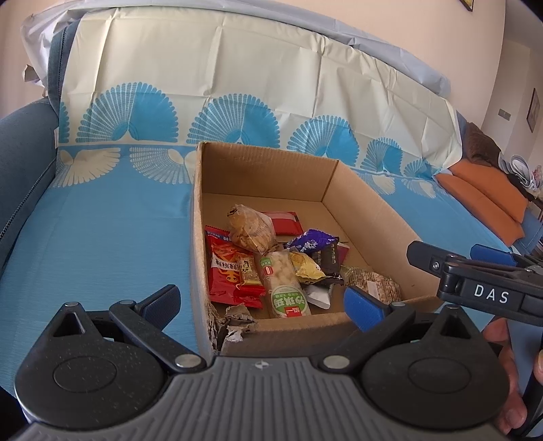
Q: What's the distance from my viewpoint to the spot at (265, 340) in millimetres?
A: 160mm.
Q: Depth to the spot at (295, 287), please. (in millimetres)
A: 289mm.
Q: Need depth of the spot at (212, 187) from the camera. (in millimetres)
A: 463mm.
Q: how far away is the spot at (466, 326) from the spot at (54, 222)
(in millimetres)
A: 525mm.
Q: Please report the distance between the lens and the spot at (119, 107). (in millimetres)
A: 506mm.
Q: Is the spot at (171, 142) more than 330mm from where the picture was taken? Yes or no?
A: Yes.
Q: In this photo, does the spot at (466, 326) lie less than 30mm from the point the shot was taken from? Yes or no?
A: No.
